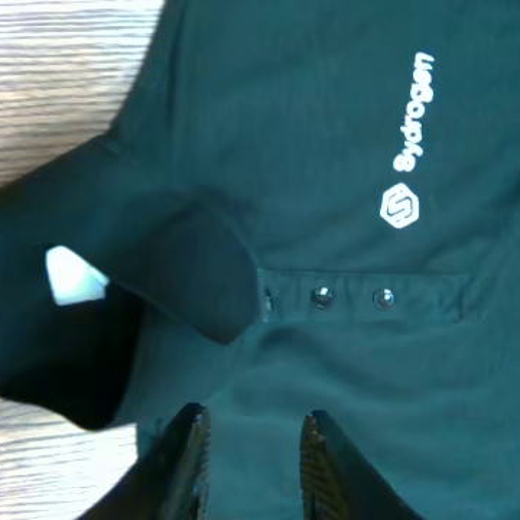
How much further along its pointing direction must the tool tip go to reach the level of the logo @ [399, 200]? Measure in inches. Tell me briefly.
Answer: For the fingertips to be even with the logo @ [399, 200], the arm must advance 7.6 inches.
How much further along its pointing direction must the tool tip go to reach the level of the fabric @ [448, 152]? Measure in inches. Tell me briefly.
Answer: For the fingertips to be even with the fabric @ [448, 152], the arm must advance 8.0 inches.
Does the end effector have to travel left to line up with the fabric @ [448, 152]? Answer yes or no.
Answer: No.
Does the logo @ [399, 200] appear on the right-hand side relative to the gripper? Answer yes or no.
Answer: Yes.
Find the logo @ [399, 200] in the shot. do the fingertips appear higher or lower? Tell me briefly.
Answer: The fingertips are lower in the shot.
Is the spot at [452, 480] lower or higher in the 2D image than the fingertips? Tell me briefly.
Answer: In the 2D image, the spot at [452, 480] appears lower than the fingertips.
